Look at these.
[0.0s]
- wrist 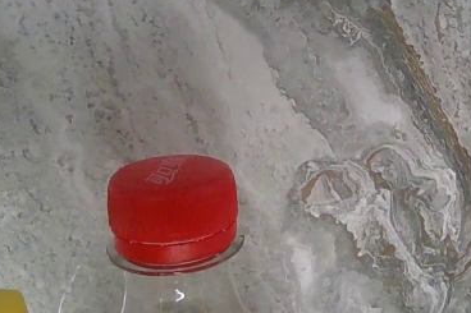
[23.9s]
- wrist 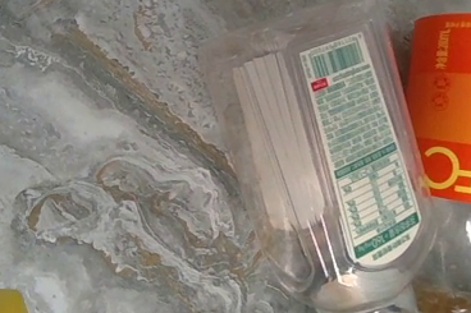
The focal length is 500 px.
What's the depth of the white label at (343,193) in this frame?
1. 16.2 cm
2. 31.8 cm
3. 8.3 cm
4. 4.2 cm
1. 16.2 cm
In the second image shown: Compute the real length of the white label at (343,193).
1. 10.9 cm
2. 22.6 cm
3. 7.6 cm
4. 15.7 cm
3. 7.6 cm
